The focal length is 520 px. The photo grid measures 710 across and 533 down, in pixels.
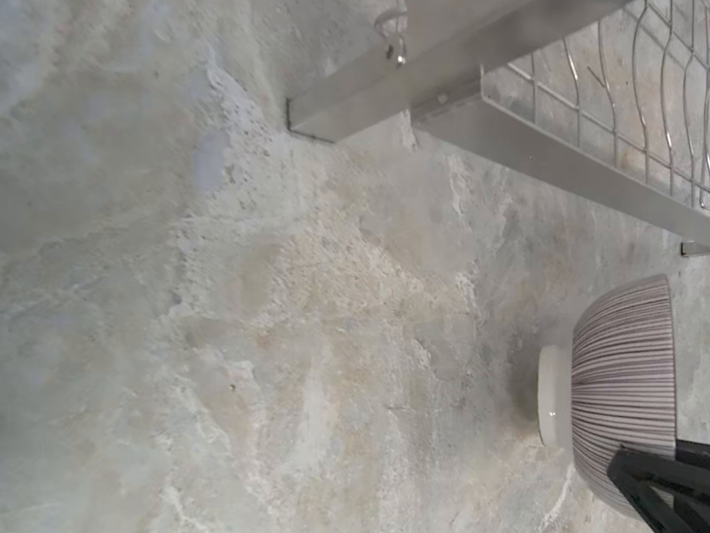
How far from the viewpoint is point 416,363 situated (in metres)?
0.223

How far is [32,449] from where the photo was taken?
142 millimetres

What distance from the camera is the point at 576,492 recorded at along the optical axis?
0.966ft

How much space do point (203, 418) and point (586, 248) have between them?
10.01 inches

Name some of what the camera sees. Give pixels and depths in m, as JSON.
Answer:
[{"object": "table", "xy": [31, 283], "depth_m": 0.147}]

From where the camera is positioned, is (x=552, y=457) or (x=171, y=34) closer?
(x=171, y=34)

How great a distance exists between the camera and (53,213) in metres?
0.151

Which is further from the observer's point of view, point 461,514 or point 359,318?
point 461,514

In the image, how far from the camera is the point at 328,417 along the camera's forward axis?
0.193m

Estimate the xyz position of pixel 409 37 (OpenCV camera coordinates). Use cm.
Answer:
(1.6, -5.6, 14.5)

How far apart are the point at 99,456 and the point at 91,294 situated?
0.041 m

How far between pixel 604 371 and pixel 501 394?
6.6 centimetres

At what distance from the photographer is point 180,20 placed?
0.177 metres

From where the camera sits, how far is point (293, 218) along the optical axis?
0.634 feet

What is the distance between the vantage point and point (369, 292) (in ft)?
0.690

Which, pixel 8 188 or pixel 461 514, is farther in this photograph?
pixel 461 514

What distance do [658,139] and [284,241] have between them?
1.159 feet

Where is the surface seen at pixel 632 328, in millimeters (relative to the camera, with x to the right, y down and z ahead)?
(116, 24, 199)
